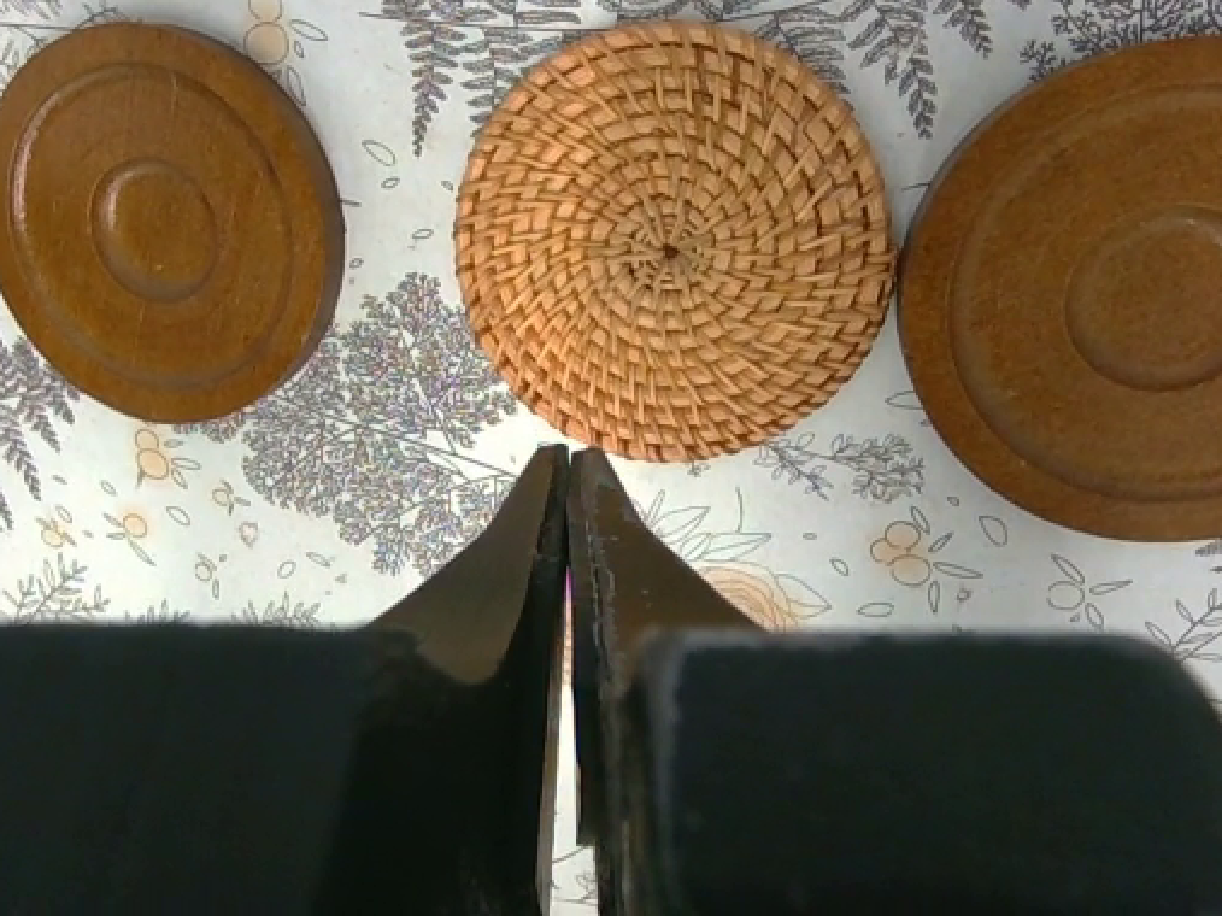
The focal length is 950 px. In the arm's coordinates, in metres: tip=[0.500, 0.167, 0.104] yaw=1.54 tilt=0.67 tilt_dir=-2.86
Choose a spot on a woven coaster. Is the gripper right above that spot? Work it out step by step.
Woven coaster: at (671, 230)
Spot straight below the gripper: (662, 340)
Error right in the image ≈ 0.002 m
Error up in the image ≈ 0.028 m
Image right, in the arm's axes = (cos(yaw), sin(yaw)) = (cos(1.54), sin(1.54)) = (0.031, 1.000)
Image up, in the arm's axes = (-sin(yaw), cos(yaw)) = (-1.000, 0.031)
Move = error right × image right + error up × image up = 0.002 × (0.031, 1.000) + 0.028 × (-1.000, 0.031) = (-0.028, 0.003) m
Goal = tip + move = (0.500, 0.167) + (-0.028, 0.003) = (0.472, 0.170) m
Length of the move = √((-0.028)² + 0.003²) = 0.028 m
Lined up (within 0.02 m)? 0.028 ≥ 0.02, so no
